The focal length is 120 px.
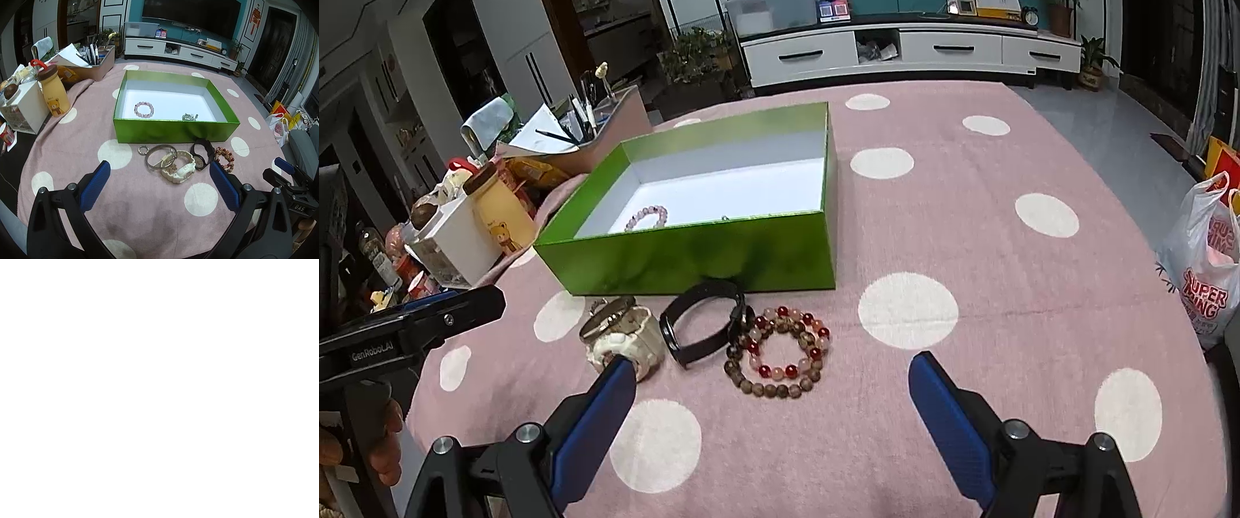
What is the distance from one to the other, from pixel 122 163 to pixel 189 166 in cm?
12.6

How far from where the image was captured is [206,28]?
1490 mm

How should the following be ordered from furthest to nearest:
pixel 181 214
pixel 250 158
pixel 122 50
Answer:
1. pixel 122 50
2. pixel 250 158
3. pixel 181 214

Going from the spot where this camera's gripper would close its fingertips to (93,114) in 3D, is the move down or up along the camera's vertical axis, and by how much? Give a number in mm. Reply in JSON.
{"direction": "up", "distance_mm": 67}

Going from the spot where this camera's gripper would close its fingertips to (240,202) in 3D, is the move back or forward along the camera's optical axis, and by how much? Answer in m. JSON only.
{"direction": "back", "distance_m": 0.078}

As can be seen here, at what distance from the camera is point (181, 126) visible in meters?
0.228

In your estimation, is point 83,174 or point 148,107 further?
point 148,107

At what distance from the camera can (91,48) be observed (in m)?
0.342

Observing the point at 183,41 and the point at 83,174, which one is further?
the point at 183,41

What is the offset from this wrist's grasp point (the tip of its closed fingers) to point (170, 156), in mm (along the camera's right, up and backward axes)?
(22, -24, -100)

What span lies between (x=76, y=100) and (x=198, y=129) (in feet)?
1.187

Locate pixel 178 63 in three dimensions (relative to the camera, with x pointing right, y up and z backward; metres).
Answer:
(0.310, 1.040, -1.819)

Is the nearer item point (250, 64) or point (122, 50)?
point (122, 50)

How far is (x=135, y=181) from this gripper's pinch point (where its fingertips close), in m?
0.108

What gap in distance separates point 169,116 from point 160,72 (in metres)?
0.139

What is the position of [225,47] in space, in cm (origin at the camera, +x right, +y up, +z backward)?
(129.3, 155.6, -178.4)

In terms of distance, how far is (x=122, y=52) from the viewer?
5.507ft

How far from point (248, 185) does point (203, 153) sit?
211 millimetres

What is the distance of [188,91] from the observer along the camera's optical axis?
15.95 inches

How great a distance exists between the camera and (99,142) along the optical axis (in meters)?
0.243

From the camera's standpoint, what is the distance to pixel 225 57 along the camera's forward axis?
1.738m

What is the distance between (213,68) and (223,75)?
0.235 m

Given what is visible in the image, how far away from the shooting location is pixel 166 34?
1.656m

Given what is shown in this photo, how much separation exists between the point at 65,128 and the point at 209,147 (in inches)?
14.07

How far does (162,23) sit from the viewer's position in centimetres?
148.1

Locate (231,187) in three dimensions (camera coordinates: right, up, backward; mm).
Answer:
(49, -42, -66)

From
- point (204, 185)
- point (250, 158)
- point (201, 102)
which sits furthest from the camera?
point (201, 102)
